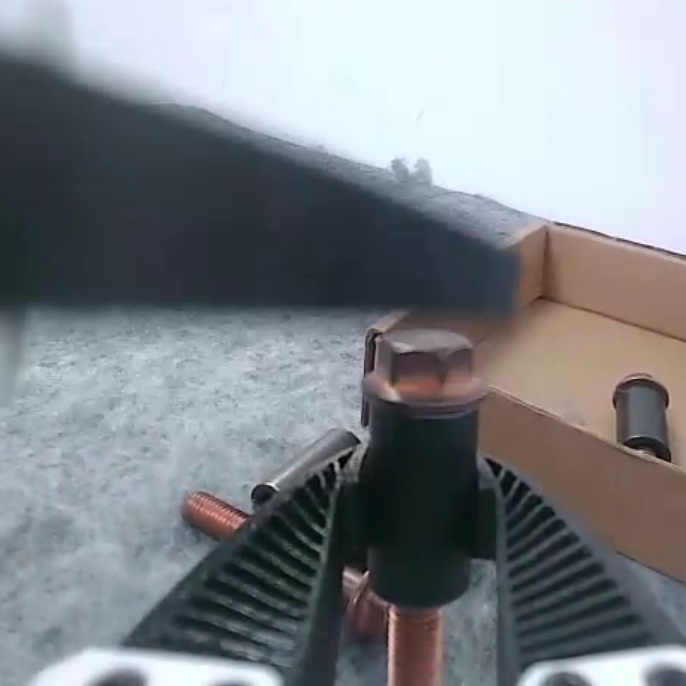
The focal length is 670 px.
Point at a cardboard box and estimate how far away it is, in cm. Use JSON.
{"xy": [613, 307], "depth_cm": 34.4}
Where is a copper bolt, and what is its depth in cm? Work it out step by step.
Pixel: (415, 641)
Edges: (388, 646), (442, 646)
Span in the image = 442 - 388 = 54 px
True span ≈ 1.0 cm
Distance = focal length * true span / span in the image = 670 * 1.0 / 54 = 12.4 cm
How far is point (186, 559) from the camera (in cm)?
19.6
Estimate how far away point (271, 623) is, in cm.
8.3
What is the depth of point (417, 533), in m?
0.115
